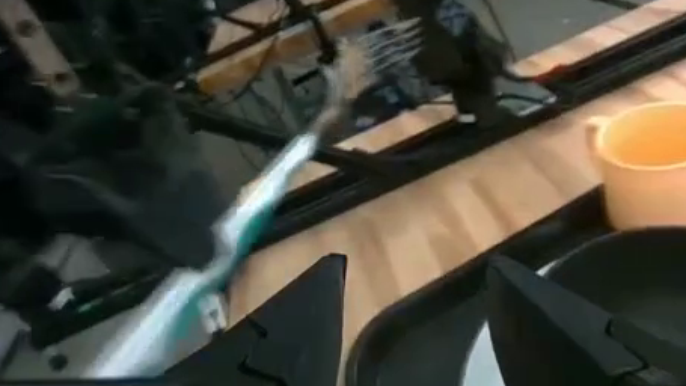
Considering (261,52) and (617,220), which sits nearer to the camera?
(617,220)

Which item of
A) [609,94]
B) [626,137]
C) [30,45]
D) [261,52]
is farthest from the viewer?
[261,52]

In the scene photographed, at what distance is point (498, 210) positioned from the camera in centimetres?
49.5

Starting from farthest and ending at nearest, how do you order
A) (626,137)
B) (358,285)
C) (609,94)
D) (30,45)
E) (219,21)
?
(219,21)
(609,94)
(358,285)
(626,137)
(30,45)

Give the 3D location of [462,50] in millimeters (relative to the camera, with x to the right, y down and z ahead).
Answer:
(129, -154, 522)

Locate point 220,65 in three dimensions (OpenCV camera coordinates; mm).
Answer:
(-377, -398, 1562)

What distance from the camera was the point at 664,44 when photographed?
586mm

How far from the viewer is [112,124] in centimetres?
19.1

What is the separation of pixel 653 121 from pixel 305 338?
0.396m

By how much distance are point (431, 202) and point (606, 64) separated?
0.301 metres

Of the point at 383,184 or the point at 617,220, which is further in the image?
the point at 383,184

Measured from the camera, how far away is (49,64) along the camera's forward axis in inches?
7.15

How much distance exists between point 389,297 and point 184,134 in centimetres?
30.9

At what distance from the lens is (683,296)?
11.23 inches

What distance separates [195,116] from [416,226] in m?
0.266

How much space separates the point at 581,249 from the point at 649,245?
1.64 inches

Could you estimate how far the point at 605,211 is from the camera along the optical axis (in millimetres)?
413

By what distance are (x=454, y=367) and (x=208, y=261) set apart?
26.5 cm

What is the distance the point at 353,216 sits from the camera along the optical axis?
598 mm

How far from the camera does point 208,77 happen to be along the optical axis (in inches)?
60.53

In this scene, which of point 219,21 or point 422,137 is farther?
point 219,21

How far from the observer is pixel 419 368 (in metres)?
0.385

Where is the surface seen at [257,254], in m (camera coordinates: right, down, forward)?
(-0.105, 0.076, 0.619)
